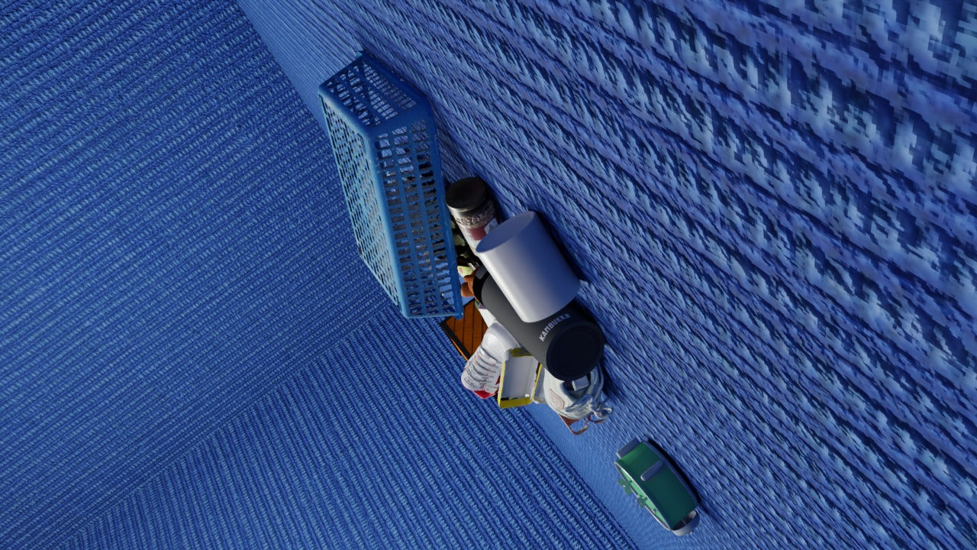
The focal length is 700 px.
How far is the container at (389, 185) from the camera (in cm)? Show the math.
Edge pixels: (364, 53), (426, 317)
Real size across the line of sight ≈ 40.2 cm
Size in pixels = √((426 − 364)² + (317 − 53)²) = 271 px
Distance from the camera = focal length × real size / size in pixels = 700 × 40.2 / 271 = 103.8 cm
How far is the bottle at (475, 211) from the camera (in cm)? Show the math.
Edge pixels: (468, 177), (475, 254)
Real size across the line of sight ≈ 10.3 cm
Size in pixels = √((475 − 468)² + (254 − 177)²) = 77 px
Distance from the camera = focal length × real size / size in pixels = 700 × 10.3 / 77 = 93.6 cm
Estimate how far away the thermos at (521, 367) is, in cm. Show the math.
Edge pixels: (479, 302), (501, 408)
Real size across the line of sight ≈ 20.1 cm
Size in pixels = √((501 − 479)² + (408 − 302)²) = 108 px
Distance from the camera = focal length × real size / size in pixels = 700 × 20.1 / 108 = 130.3 cm
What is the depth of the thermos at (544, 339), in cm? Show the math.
Edge pixels: (481, 265), (595, 367)
Real size across the line of sight ≈ 20.8 cm
Size in pixels = √((595 − 481)² + (367 − 265)²) = 153 px
Distance from the camera = focal length × real size / size in pixels = 700 × 20.8 / 153 = 95.2 cm
